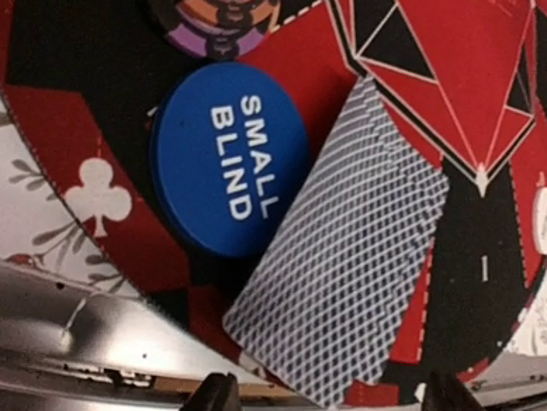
The distance from the camera to the spot at [468, 183] minus the distance to the spot at [201, 361] comes out to 0.097m.
Of the spot at [452, 218] and the spot at [152, 313], the more remote from the camera is the spot at [452, 218].
The distance between the lens and the spot at [475, 4] is 0.230m.
The camera sees the spot at [252, 272] at a depth of 0.122m.
The spot at [116, 210] is at a depth of 0.097m.
The distance separating the spot at [468, 183] and the spot at [201, 361] is roughly 0.154m.
As the crow flies, the spot at [152, 313] to the spot at [252, 272] is 0.028m.
